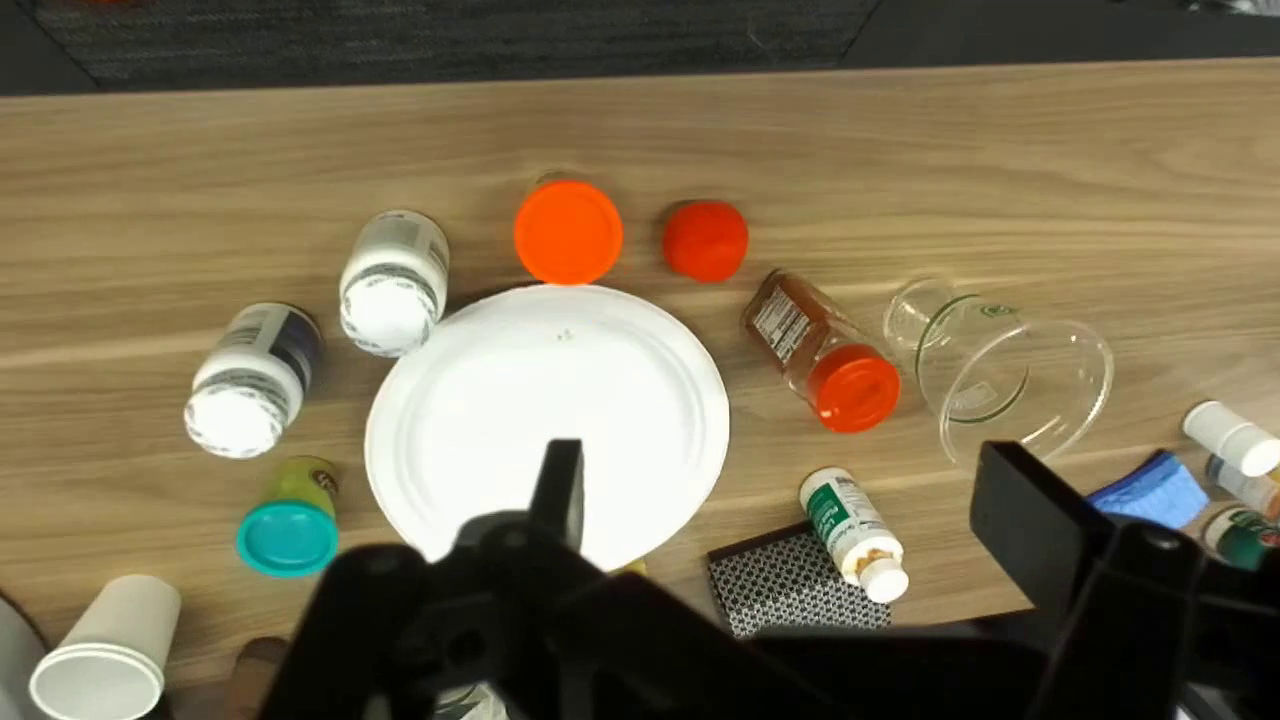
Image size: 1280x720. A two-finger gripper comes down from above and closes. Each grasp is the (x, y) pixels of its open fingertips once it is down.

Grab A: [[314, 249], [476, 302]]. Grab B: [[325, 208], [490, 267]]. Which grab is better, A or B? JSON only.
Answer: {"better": "A", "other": "slips"}

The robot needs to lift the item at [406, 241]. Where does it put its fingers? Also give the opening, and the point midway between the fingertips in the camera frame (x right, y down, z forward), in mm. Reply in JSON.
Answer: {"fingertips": [[321, 265], [467, 302]], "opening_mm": 66, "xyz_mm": [-114, -37, 340]}

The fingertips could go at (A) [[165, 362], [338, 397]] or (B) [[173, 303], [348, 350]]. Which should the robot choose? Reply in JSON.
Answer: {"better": "A", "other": "slips"}

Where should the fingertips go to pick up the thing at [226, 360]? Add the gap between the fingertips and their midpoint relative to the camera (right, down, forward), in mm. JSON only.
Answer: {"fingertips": [[178, 354], [324, 411]], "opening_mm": 67, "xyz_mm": [-185, 9, 349]}

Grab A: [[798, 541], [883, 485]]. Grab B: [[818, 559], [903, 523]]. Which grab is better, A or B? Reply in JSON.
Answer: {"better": "B", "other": "misses"}

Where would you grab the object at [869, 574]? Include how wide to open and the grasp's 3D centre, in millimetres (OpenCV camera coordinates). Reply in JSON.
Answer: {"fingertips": [[821, 572], [905, 522]], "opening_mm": 62, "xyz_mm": [141, 118, 471]}

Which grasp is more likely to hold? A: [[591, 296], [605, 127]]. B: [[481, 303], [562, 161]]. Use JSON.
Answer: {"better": "A", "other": "blocked"}

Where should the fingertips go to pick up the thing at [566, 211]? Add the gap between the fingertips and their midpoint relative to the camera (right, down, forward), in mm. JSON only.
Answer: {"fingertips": [[493, 237], [629, 195]], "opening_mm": 72, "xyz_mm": [-41, -75, 370]}

